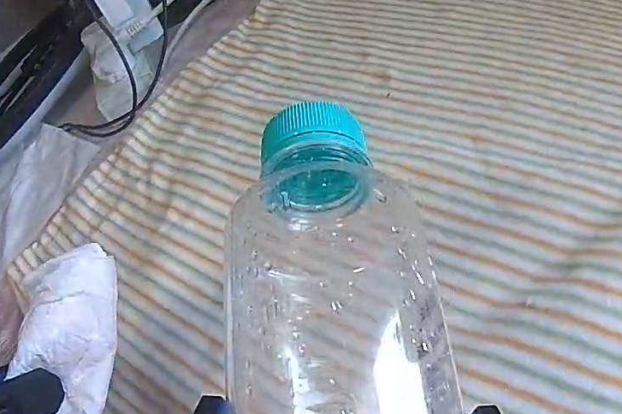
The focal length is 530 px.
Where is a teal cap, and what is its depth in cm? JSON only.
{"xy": [322, 124], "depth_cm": 14.1}
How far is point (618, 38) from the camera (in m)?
0.284
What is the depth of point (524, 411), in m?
0.181
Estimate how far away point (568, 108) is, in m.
0.266
